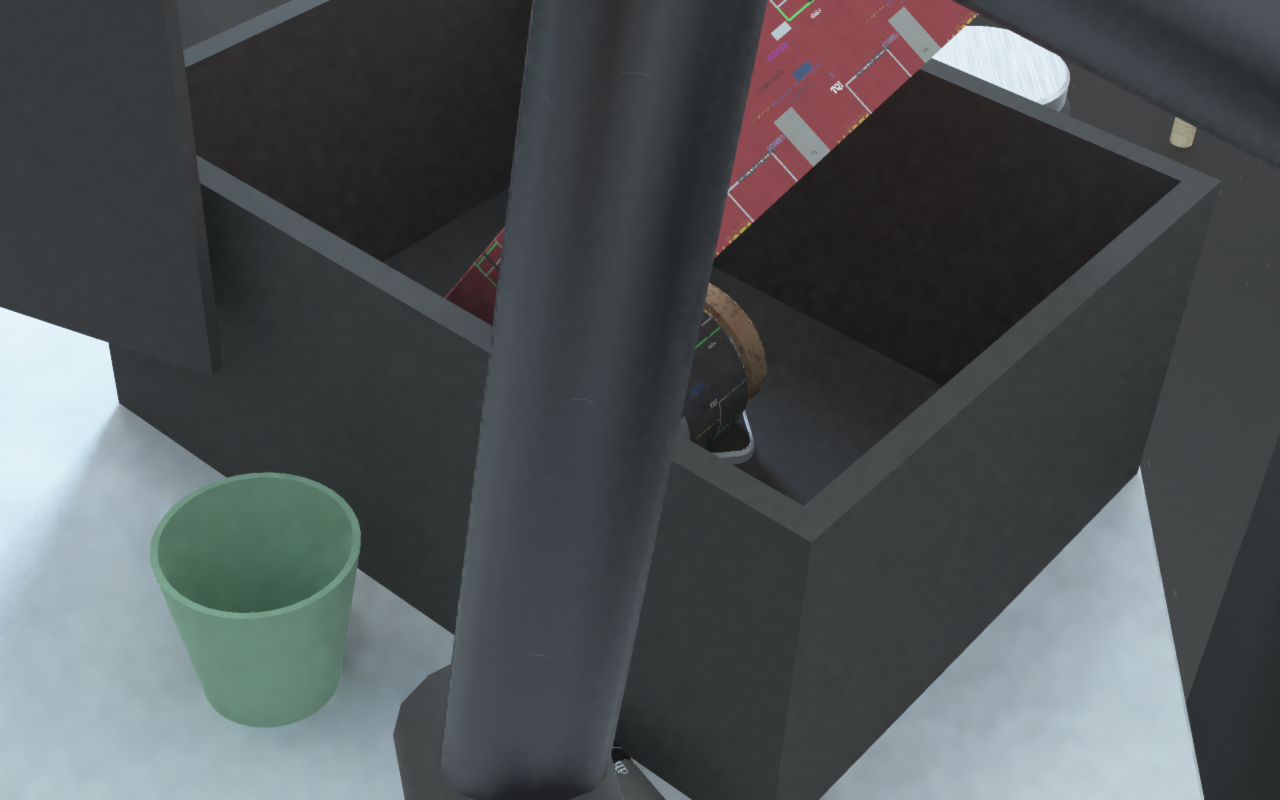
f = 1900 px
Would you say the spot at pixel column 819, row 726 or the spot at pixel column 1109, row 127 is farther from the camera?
spot at pixel column 1109, row 127
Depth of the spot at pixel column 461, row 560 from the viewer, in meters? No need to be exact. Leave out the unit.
0.79
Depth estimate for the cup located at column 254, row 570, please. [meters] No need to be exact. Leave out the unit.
0.80
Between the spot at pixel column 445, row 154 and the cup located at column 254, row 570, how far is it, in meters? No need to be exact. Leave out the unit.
0.31
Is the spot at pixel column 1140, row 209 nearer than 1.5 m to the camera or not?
Yes
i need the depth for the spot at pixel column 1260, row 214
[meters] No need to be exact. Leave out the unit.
2.26
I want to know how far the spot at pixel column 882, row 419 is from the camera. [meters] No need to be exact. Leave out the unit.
0.94
